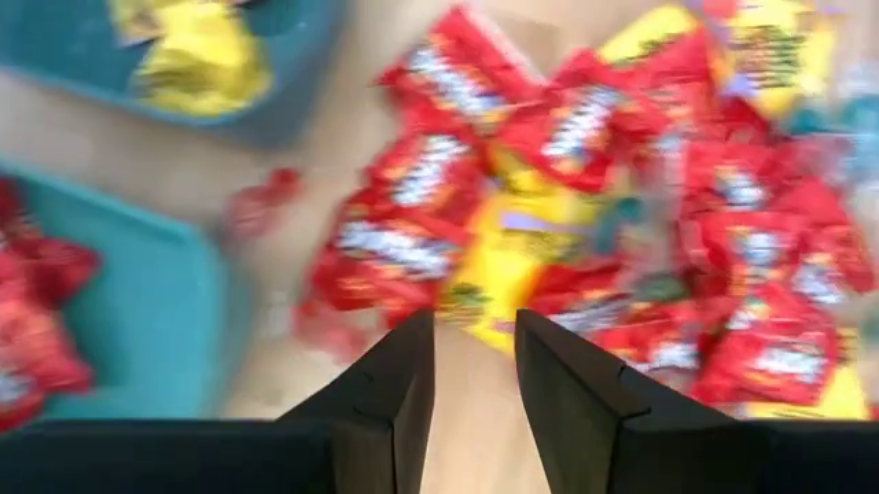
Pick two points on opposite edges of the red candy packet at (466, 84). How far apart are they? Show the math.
Real size ≈ 6.5 cm
Edge pixels: (422, 39), (501, 121)
Size in pixels = sqrt((501 - 422)^2 + (121 - 39)^2) = 114 px
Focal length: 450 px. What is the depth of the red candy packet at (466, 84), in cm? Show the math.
Depth = focal length * real size / size in pixels = 450 * 6.5 / 114 = 25.7 cm
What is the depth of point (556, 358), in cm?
7.9
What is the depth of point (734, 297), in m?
0.226
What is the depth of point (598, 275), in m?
0.236
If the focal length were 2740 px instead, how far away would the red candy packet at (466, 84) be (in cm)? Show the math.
Depth = focal length * real size / size in pixels = 2740 * 6.5 / 114 = 156.2 cm
